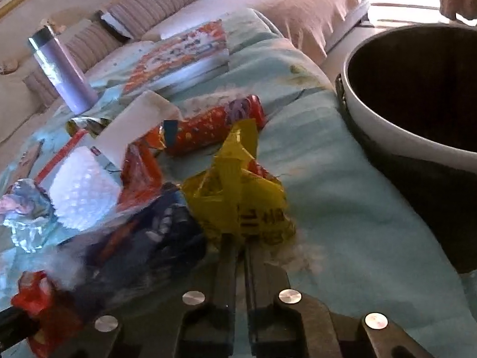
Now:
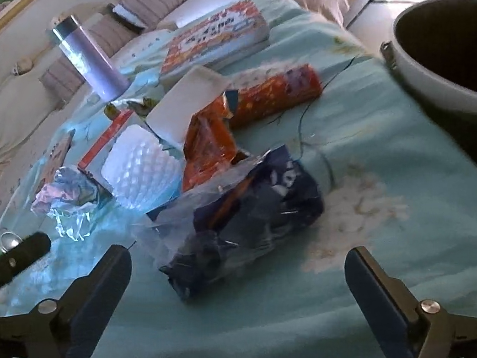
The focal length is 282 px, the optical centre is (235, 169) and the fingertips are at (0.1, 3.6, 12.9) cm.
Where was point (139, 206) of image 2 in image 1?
[79, 226]
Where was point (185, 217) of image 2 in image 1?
[82, 251]
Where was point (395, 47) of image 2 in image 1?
[344, 79]
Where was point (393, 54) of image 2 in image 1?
[343, 87]
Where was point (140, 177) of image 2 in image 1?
[79, 201]
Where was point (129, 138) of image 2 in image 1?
[73, 162]
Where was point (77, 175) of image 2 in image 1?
[32, 190]
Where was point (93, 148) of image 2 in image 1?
[48, 164]
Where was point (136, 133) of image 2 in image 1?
[80, 157]
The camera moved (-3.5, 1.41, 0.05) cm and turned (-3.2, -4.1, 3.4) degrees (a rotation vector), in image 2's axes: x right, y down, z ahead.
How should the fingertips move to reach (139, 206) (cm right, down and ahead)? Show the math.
In image 1: (79, 226)
Lens distortion: too large to triangulate
Depth ≈ 22.2 cm
Right of the camera ≈ -7.9 cm
Down from the camera ≈ 3.0 cm
Offset = (right, down, depth) - fingertips = (-7.9, 3.0, 22.2) - (0.1, 3.6, 12.9) = (-8.0, -0.6, 9.3) cm
Between the fingers? no
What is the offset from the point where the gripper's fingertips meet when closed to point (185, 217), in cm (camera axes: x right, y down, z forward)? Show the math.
In image 1: (82, 251)
Lens distortion: too large to triangulate
Depth ≈ 14.3 cm
Right of the camera = (x - centre x) * depth / focal length = (185 - 235) * 14.3 / 282 = -2.5 cm
Down from the camera = (y - centre y) * depth / focal length = (217 - 169) * 14.3 / 282 = 2.4 cm
Offset = (right, down, depth) - fingertips = (-2.5, 2.4, 14.3) - (0.1, 3.6, 12.9) = (-2.6, -1.2, 1.4) cm
Between the fingers? no
